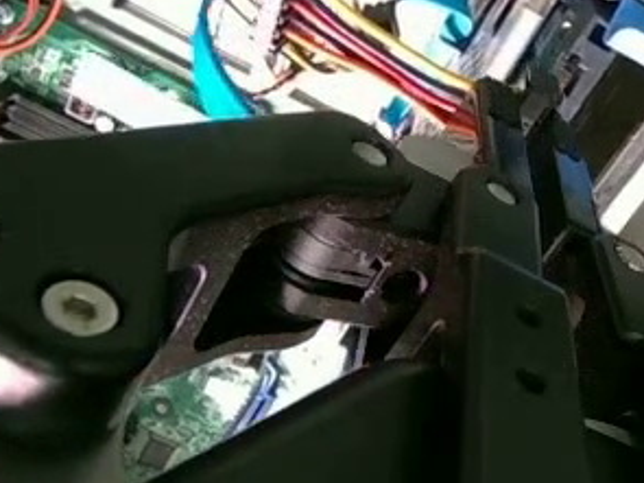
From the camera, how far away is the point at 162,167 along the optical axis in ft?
0.311

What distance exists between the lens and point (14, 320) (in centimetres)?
7.1

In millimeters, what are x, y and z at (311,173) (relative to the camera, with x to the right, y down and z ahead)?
(-1, -8, 105)

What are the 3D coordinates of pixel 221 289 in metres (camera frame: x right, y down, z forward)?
(-0.012, 0.006, 0.112)

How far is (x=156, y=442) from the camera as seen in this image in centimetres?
43.4

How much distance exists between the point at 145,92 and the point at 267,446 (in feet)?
0.910

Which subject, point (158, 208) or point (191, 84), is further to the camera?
point (191, 84)

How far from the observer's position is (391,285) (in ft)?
0.382

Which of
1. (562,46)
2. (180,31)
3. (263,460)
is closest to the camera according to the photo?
(263,460)

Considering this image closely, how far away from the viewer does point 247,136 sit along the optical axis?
0.349 ft

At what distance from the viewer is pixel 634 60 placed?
16.4 centimetres

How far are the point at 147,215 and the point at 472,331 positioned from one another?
1.34 inches

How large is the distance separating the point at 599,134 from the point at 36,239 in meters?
0.127

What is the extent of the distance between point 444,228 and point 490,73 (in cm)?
7.6

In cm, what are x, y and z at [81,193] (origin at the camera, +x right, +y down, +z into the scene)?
(-2.3, -0.5, 8.7)

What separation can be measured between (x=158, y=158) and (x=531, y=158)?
0.075 meters

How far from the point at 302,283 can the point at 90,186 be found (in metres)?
0.034

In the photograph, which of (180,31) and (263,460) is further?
(180,31)

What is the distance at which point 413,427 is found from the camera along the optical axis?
8.4 cm

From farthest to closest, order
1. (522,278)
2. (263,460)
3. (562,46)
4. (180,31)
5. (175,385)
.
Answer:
(175,385) > (180,31) > (562,46) > (522,278) > (263,460)

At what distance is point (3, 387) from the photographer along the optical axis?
2.82 inches

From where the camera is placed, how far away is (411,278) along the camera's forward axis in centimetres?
11.7

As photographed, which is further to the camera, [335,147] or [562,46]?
[562,46]
